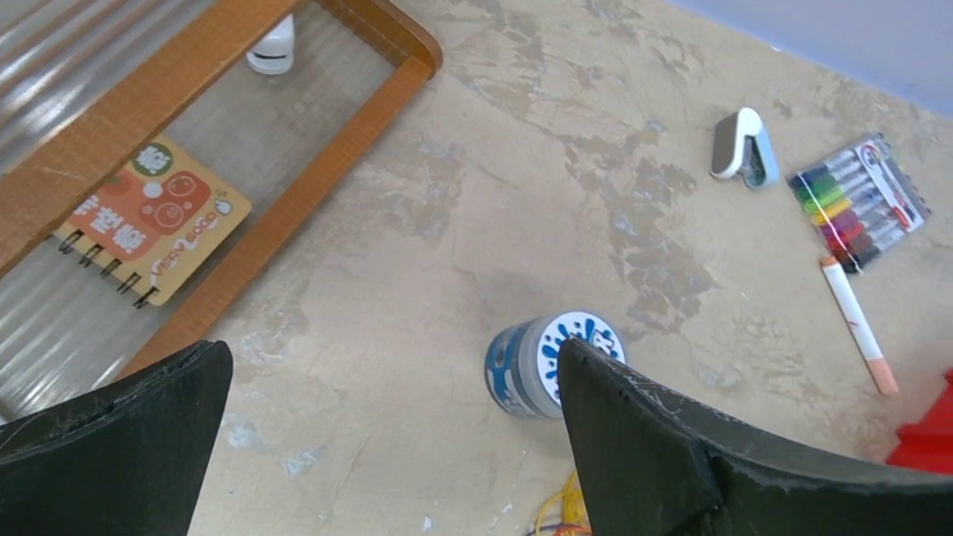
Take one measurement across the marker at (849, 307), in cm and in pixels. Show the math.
Physical size ~ 12.3 cm
Endpoints: (826, 258), (891, 393)
Size in the image = sqrt((891 - 826)**2 + (393 - 258)**2) = 150 px
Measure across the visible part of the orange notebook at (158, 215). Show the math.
Physical size ~ 8.2 cm
Endpoints: (102, 275), (204, 167)
Size in the image = sqrt((204 - 102)**2 + (275 - 167)**2) = 149 px
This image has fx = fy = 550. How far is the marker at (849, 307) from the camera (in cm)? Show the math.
Distance = focal length * physical size / size in the image = 550 * 12.3 / 150 = 45.1 cm
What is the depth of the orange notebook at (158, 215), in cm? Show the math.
Distance = focal length * physical size / size in the image = 550 * 8.2 / 149 = 30.3 cm
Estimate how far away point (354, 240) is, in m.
0.37
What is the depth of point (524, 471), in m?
0.36
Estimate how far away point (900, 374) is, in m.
0.48
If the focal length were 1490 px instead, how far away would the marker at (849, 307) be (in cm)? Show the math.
Distance = focal length * physical size / size in the image = 1490 * 12.3 / 150 = 122.2 cm
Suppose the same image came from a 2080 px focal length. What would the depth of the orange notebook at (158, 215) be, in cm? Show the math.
Distance = focal length * physical size / size in the image = 2080 * 8.2 / 149 = 114.5 cm
